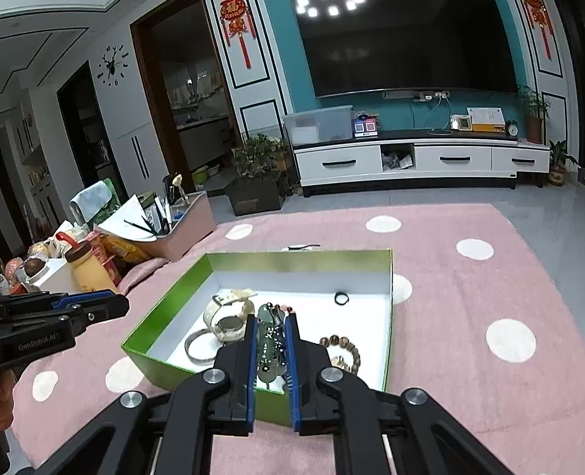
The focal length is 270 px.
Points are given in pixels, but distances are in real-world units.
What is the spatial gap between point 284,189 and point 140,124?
174.9 centimetres

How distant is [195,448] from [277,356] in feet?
0.25

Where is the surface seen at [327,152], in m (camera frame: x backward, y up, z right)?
(-1.824, 0.583, 0.245)

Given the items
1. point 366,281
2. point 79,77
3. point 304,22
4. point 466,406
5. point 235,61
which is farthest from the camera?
point 79,77

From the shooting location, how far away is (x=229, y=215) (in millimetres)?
2052

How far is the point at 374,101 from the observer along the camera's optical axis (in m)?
1.84

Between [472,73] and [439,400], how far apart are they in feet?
7.29

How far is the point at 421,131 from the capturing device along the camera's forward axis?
1.74 meters

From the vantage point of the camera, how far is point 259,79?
1934 millimetres

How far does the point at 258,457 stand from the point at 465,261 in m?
0.39

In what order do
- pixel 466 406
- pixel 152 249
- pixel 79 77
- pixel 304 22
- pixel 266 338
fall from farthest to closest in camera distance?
pixel 79 77 > pixel 304 22 > pixel 152 249 > pixel 466 406 > pixel 266 338

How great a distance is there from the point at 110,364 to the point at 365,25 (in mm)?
2279

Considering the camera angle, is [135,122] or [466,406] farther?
[135,122]

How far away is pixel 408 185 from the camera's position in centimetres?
182.7

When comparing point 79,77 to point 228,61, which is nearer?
point 228,61

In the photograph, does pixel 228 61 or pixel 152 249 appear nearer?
pixel 152 249

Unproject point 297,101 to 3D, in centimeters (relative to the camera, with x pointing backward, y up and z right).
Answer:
(-198.8, 107.7, 5.1)

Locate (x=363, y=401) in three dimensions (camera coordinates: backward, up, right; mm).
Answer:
(-61, -42, 19)

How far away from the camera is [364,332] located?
0.30m

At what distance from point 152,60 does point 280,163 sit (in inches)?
73.67

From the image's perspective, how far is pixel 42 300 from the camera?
5.86 inches

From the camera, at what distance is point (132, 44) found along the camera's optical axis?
1.91 metres

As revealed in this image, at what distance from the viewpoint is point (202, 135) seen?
330.5 centimetres
